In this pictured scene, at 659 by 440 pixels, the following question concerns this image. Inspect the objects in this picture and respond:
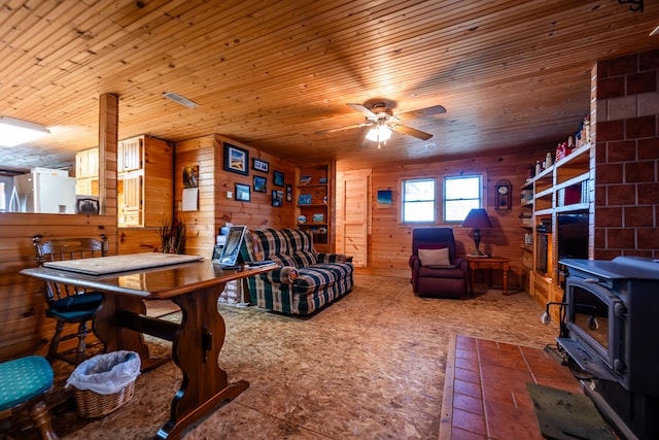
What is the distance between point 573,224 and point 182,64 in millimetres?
4034

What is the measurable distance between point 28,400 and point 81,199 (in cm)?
221

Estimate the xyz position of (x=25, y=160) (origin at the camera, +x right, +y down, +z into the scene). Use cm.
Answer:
(-643, -126, 567)

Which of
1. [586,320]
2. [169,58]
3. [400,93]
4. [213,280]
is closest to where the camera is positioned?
[213,280]

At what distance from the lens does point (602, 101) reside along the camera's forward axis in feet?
6.88

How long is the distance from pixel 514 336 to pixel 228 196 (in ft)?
13.0

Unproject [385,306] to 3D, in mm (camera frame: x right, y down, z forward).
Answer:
(746, 1150, 3568)

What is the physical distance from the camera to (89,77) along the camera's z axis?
2480 mm

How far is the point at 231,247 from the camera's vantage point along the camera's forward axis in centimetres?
176

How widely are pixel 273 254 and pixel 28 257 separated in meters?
2.29

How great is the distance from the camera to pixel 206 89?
106 inches

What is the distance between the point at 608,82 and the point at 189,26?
316cm

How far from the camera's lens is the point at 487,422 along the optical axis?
1.39 meters

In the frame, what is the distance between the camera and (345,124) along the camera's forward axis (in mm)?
3602

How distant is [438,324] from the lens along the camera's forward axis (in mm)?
2920

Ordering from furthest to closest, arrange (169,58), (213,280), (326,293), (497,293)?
(497,293) → (326,293) → (169,58) → (213,280)

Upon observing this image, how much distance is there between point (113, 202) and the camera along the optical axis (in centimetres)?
271

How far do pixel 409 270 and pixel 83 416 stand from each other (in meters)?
5.13

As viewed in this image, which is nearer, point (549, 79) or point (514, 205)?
point (549, 79)

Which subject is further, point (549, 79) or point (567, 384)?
point (549, 79)

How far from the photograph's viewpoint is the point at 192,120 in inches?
137

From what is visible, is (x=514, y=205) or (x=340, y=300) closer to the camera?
(x=340, y=300)

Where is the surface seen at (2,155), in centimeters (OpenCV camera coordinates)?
(-624, -124, 512)
